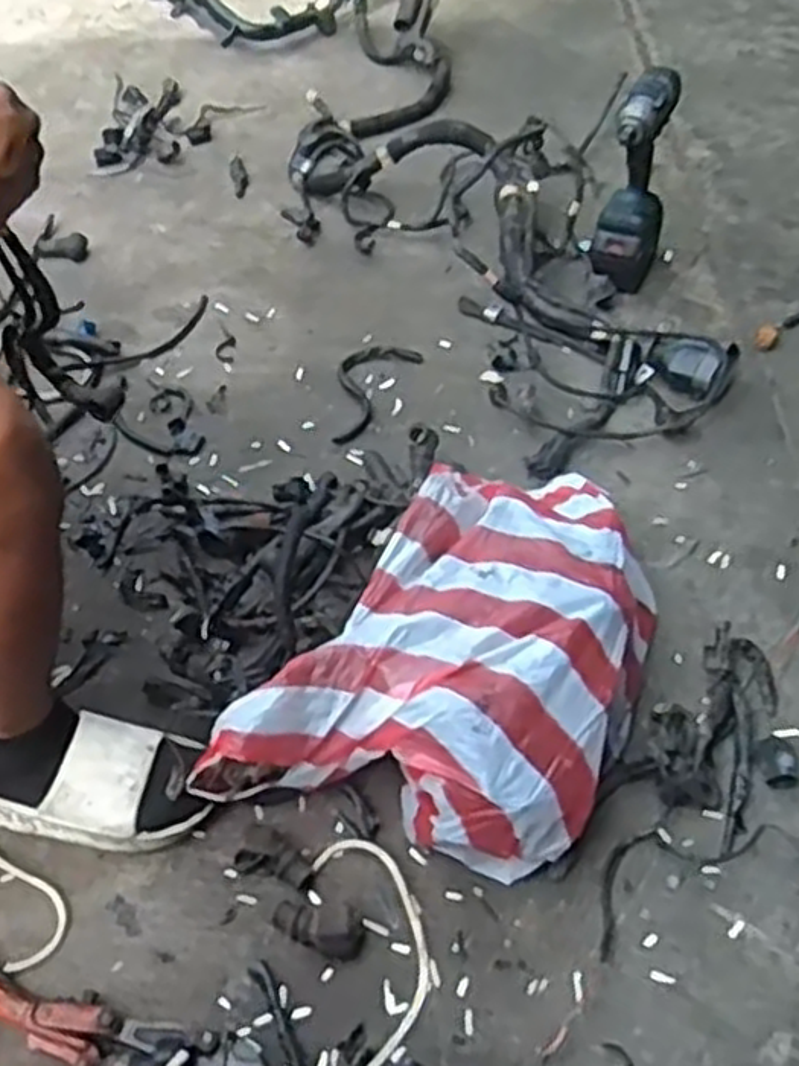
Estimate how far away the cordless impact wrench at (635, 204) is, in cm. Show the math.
Edge pixels: (664, 66), (616, 289)
Real span across the line of sight ~ 30.7 cm
Span in the image = sqrt((664 - 616)**2 + (289 - 66)**2) = 228 px
Focal length ~ 1020 px
Distance = focal length * real span / span in the image = 1020 * 30.7 / 228 = 137.3 cm
